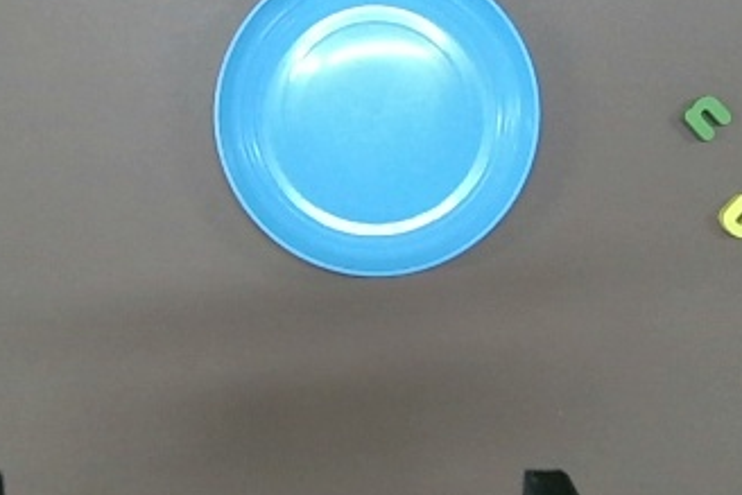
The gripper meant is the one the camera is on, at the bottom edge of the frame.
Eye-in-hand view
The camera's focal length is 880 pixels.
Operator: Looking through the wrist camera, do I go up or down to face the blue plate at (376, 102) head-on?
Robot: up
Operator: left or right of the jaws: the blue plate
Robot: right
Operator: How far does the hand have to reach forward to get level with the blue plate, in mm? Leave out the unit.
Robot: 394
